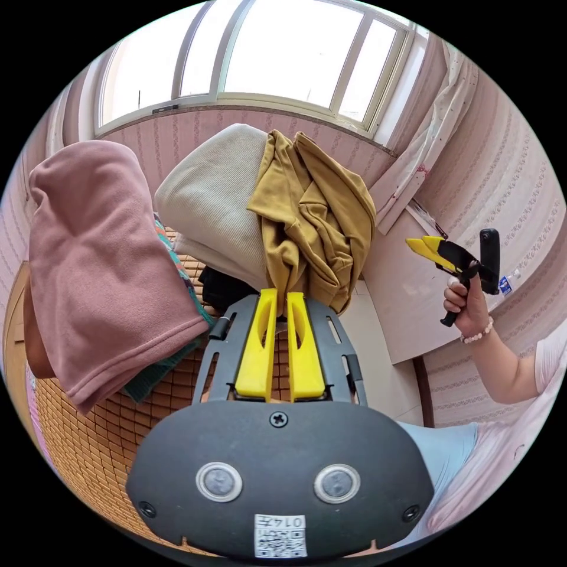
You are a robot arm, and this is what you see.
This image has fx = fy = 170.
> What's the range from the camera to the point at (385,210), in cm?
107.4
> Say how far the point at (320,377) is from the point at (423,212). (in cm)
140.4
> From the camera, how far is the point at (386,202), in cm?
105.2
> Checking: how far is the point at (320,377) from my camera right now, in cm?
6.6
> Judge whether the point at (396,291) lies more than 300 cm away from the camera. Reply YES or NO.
NO
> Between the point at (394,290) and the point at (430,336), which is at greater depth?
point at (394,290)
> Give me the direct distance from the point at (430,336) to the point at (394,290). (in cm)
45.4
